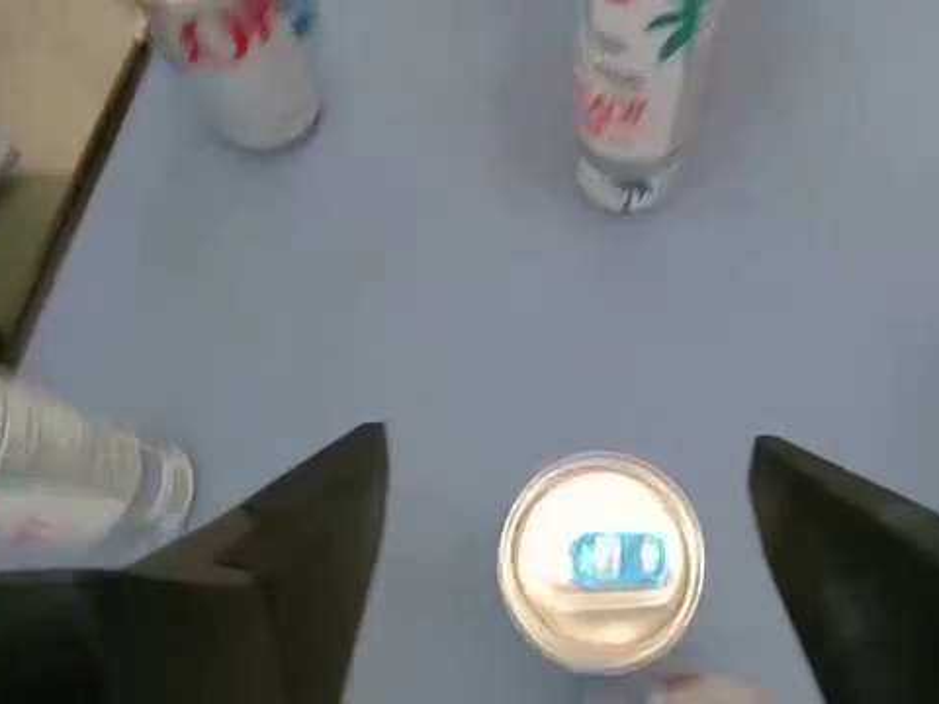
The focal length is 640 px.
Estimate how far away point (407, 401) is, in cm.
31.7
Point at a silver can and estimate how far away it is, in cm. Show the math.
Position in the image: (599, 550)
Edge pixels: (499, 563), (703, 563)
Size in pixels = 703 - 499 = 204 px
Real size ≈ 5.1 cm
Depth = focal length * real size / size in pixels = 640 * 5.1 / 204 = 16.0 cm
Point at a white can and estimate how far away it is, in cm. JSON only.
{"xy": [229, 42], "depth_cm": 30.6}
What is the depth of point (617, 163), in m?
0.31
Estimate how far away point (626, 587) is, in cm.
15.2
